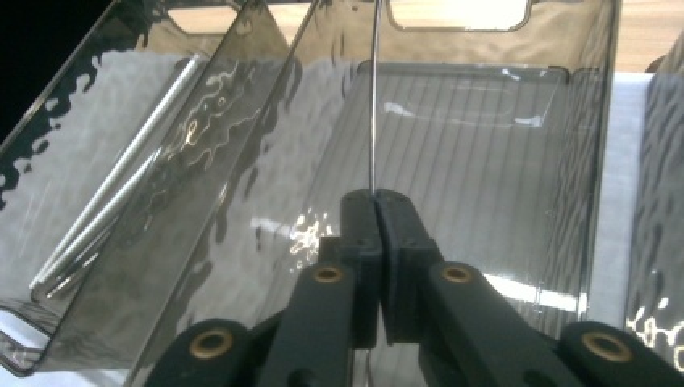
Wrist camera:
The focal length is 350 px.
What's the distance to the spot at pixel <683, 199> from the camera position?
Approx. 14.5 cm

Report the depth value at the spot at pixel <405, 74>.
Approx. 26.3 cm

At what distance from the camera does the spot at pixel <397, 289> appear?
Approx. 7.8 cm

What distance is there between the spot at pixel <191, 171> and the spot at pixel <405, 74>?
Approx. 16.7 cm

